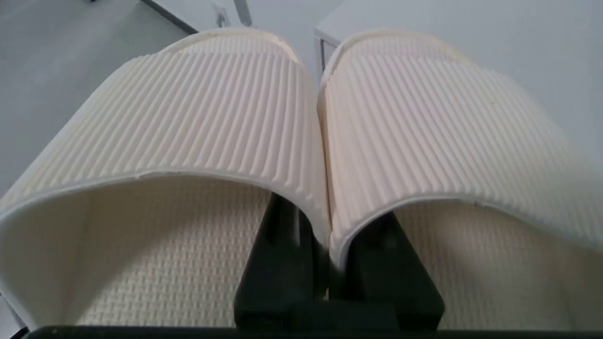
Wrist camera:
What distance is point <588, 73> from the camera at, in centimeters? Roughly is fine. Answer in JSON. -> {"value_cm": 31}
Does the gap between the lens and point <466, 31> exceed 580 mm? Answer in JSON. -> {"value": false}
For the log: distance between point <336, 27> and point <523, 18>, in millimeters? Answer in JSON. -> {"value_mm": 217}
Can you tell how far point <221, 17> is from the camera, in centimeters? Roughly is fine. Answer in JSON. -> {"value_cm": 106}
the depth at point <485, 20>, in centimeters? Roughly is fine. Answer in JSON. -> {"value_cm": 36}
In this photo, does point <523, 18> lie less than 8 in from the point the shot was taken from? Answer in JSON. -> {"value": false}
